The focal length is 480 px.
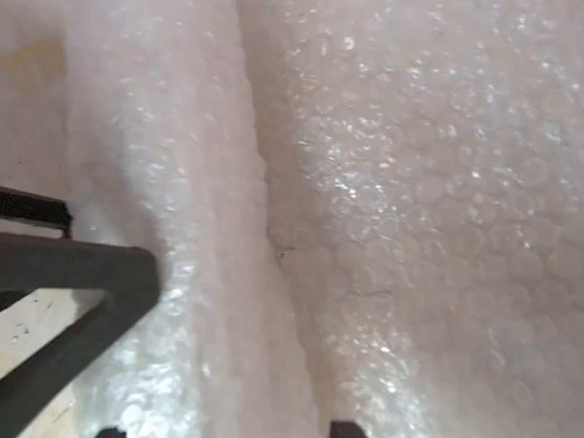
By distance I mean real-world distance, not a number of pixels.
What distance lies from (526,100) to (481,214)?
4.3 cm

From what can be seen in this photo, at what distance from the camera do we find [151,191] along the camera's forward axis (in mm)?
146

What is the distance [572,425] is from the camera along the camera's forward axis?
17.1cm

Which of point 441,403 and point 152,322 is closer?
point 152,322

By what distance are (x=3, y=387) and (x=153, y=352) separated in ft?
0.136

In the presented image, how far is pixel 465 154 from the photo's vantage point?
18.8 cm

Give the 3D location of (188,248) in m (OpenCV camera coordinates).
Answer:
(-0.033, 0.008, 0.144)

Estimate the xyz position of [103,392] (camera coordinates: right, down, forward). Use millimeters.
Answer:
(-58, 49, 142)

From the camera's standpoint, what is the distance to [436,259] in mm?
185

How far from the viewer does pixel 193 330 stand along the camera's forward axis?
0.462ft

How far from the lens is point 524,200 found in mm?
183

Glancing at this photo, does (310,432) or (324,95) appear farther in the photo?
(324,95)

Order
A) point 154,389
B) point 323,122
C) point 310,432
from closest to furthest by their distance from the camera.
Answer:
point 154,389, point 310,432, point 323,122

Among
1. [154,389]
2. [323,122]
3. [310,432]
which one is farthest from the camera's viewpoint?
[323,122]

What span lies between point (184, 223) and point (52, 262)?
0.043 m

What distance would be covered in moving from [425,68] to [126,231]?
0.129 meters

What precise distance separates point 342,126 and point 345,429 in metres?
0.125

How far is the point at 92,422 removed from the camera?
142 mm

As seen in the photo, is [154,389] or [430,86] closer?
[154,389]

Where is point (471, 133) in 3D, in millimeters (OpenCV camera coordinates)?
(65, -30, 189)

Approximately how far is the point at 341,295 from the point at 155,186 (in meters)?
0.083

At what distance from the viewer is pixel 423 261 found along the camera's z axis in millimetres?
185

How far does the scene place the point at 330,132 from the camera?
19.8 centimetres
